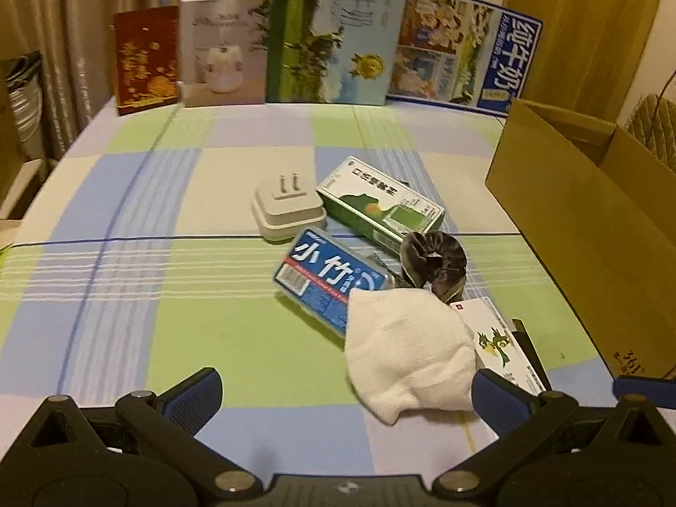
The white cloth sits 226 mm from the camera.
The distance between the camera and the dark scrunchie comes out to 304 mm.
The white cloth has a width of 80 mm.
